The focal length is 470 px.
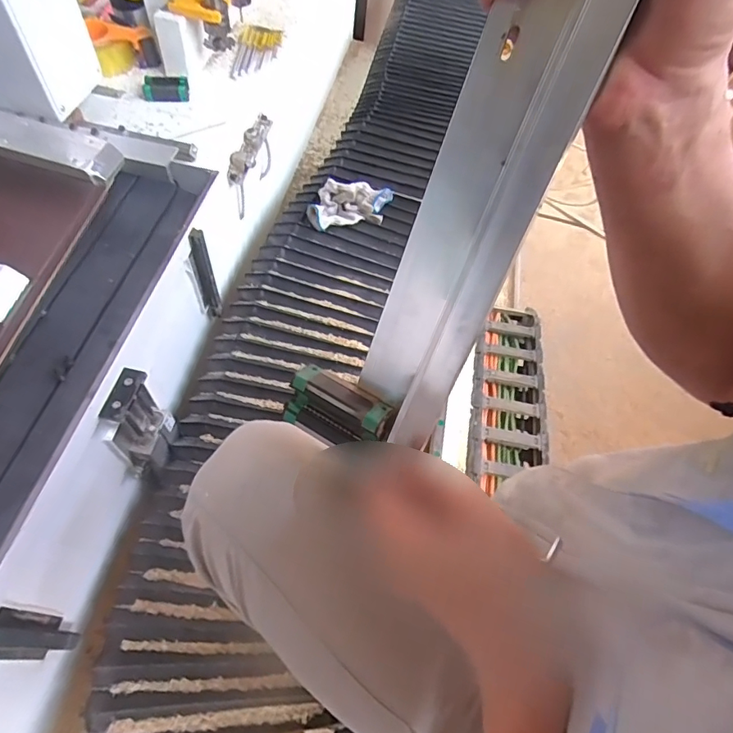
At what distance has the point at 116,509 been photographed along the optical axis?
74.5cm

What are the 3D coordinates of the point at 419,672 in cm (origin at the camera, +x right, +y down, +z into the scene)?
(3.9, 22.6, 34.8)

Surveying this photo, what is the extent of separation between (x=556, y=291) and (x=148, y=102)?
151.5 cm

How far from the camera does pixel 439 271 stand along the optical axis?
2.437 ft

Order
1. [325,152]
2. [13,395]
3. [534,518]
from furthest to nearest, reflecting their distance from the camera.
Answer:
[325,152] > [13,395] > [534,518]

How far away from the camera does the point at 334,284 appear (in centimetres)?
93.5

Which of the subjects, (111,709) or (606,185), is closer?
(606,185)

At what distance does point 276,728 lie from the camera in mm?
539

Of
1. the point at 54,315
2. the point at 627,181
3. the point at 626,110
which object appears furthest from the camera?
the point at 54,315

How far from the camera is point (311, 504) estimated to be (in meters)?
0.35

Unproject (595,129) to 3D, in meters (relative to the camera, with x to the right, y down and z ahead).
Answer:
(0.120, -0.124, 0.248)

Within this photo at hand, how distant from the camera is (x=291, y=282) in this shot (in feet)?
3.03

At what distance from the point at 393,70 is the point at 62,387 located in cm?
123.0

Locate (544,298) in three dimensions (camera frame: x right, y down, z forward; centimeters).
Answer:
(69.9, -26.5, 185.1)

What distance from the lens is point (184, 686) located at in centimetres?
57.4

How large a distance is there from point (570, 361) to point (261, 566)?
1700 mm

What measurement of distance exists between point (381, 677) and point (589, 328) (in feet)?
5.73

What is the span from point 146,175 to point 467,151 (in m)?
0.52

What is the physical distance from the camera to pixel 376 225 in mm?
1011

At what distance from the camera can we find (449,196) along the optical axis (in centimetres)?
64.9

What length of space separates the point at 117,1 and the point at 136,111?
294 mm

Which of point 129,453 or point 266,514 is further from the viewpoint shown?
point 129,453

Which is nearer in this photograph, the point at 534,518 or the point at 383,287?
the point at 534,518
